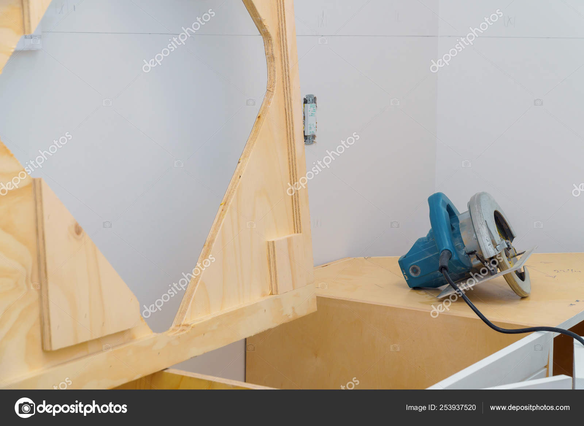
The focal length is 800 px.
- i wonder if the blue circular saw is wider than 0.15m
- yes
- Roughly how far is the circular saw handle at [445, 226] from the plywood panel at [369, 348] in the actual scene? Reply in plain English.
- It's about 0.31m.
